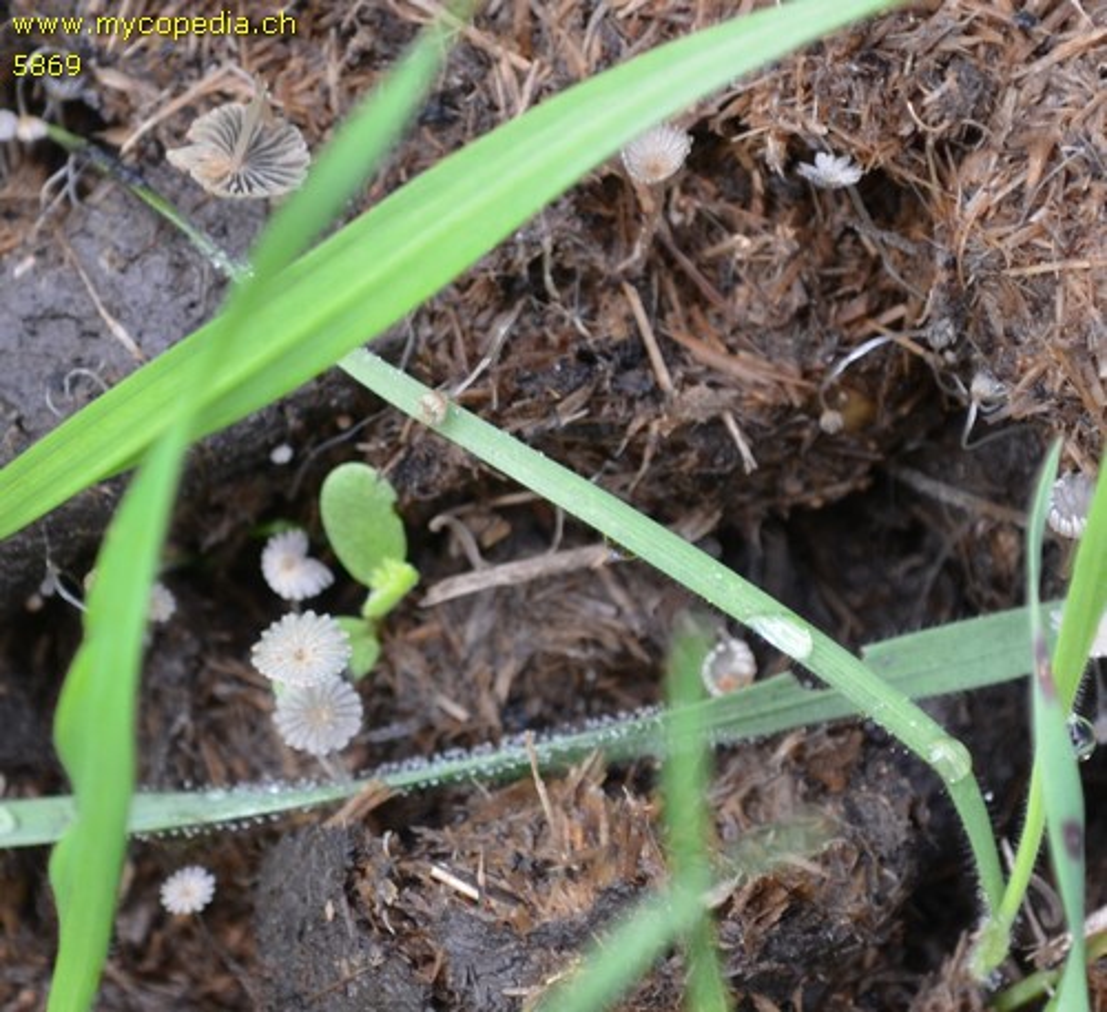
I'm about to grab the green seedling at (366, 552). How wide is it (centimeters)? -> 0.4 centimetres.
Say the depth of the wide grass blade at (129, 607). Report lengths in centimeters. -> 8.9 centimetres.
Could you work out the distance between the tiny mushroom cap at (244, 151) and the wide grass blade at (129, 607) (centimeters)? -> 4.0 centimetres.
